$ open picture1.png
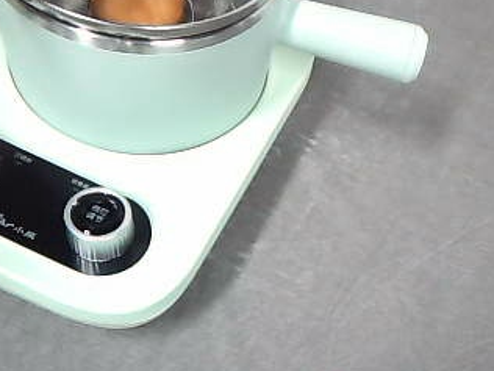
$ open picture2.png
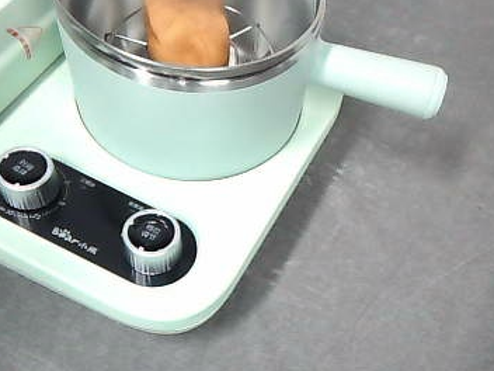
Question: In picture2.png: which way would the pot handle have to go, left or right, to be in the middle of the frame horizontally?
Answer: Left.

